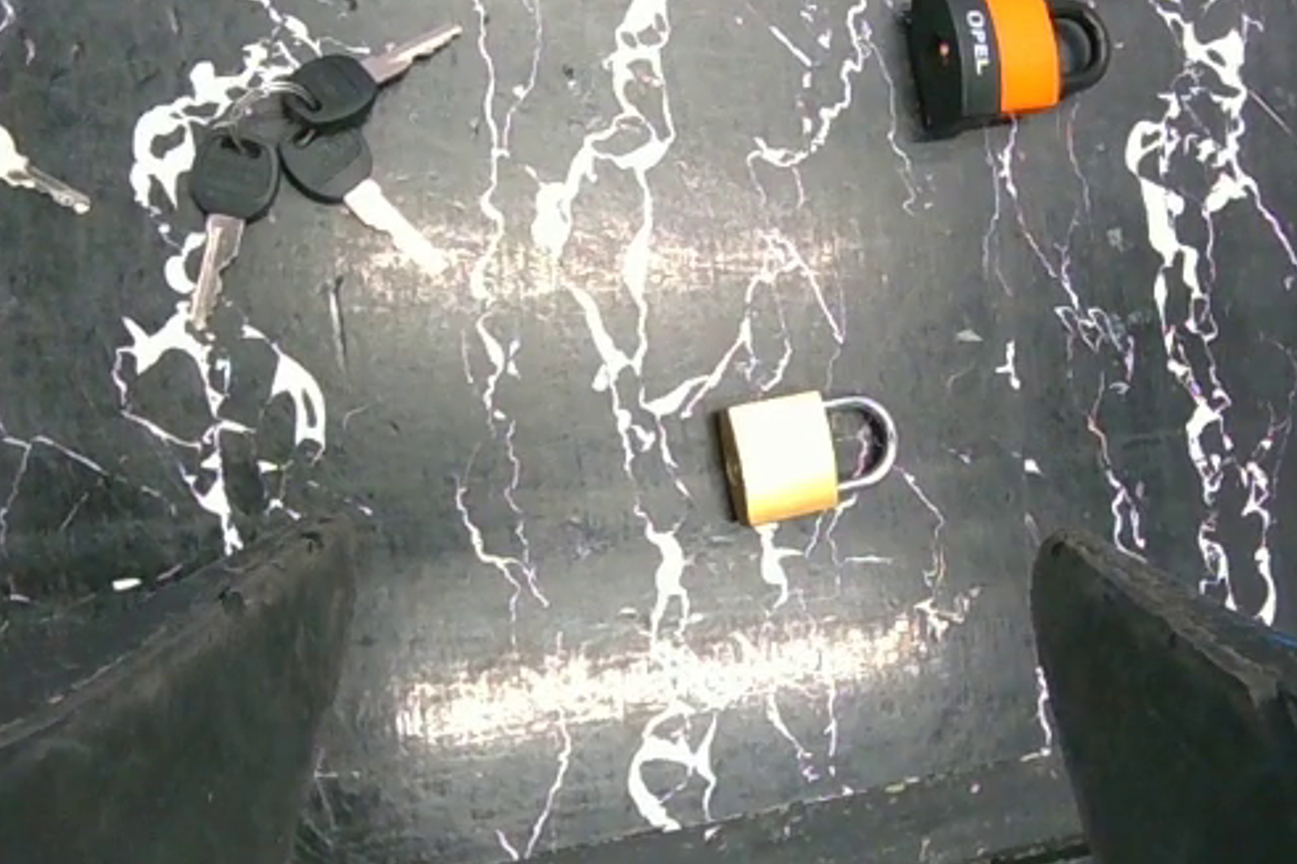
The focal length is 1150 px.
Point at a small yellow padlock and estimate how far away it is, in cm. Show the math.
Pixel: (785, 479)
Endpoints: (799, 395), (824, 509)
Apparent size = sqrt((824 - 799)^2 + (509 - 395)^2) = 117 px
Real size: about 3.5 cm
Depth = focal length * real size / apparent size = 1150 * 3.5 / 117 = 34.4 cm
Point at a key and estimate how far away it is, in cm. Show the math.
Pixel: (233, 173)
Endpoints: (190, 313), (248, 138)
Apparent size = sqrt((248 - 190)^2 + (313 - 138)^2) = 184 px
Real size: about 5.0 cm
Depth = focal length * real size / apparent size = 1150 * 5.0 / 184 = 31.2 cm
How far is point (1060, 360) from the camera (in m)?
0.391
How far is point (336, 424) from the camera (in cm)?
31.5
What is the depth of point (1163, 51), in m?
0.411
